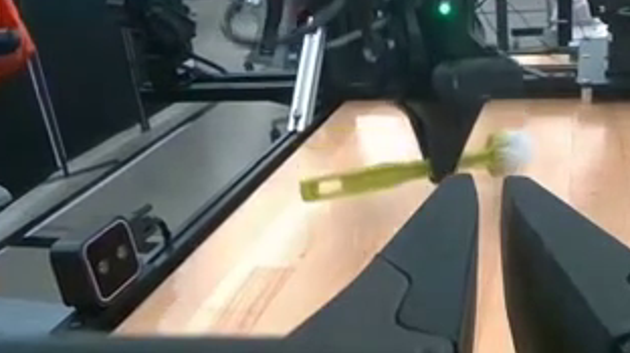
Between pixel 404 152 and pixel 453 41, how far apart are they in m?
0.239

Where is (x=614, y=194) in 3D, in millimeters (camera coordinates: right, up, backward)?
(248, -17, -517)

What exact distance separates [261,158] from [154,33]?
1.139 ft

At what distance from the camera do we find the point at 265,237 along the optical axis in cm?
55.1

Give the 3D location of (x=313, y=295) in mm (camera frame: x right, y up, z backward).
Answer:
(1, -79, -457)

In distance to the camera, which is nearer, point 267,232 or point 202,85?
point 267,232

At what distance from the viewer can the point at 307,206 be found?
1.941 ft

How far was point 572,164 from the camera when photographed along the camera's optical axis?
58.6 cm

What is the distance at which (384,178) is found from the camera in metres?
0.599

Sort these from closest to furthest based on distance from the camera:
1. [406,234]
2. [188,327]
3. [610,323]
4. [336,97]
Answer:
[610,323] < [406,234] < [188,327] < [336,97]

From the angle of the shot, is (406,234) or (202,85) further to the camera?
(202,85)

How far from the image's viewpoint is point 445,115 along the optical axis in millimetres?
479

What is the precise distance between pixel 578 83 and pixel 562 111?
6.2 cm

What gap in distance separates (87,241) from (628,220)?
0.384 meters

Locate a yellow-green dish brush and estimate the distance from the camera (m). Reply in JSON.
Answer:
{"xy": [388, 176], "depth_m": 0.598}

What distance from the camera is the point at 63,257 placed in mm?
464

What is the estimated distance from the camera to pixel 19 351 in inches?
1.57

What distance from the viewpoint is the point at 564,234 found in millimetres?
79
